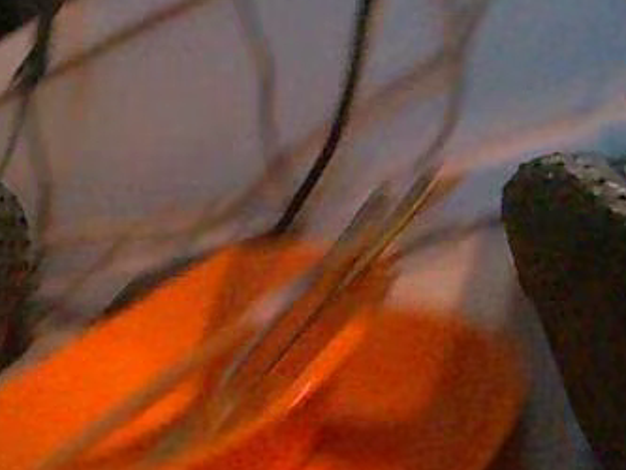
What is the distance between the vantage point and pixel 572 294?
0.091 metres

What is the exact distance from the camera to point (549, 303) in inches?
3.83

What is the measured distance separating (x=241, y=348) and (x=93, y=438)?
0.252 feet

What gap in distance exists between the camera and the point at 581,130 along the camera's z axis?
1.467 feet

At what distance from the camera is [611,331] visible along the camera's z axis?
0.084 m

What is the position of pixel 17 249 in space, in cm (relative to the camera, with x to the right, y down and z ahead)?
(-3.8, 0.2, 9.3)

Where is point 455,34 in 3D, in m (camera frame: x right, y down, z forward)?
(0.080, -0.114, 0.434)

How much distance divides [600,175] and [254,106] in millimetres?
413

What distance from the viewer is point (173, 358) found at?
0.399m

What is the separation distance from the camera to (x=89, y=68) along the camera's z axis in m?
0.524

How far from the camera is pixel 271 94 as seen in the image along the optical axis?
0.481 metres

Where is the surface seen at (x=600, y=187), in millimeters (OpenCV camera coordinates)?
(31, -5, 87)

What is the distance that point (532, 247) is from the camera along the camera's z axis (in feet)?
0.328

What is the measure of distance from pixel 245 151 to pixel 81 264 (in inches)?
7.59

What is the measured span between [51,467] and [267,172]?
9.81 inches

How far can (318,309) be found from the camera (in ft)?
1.074

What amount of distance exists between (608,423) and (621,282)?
0.016 metres
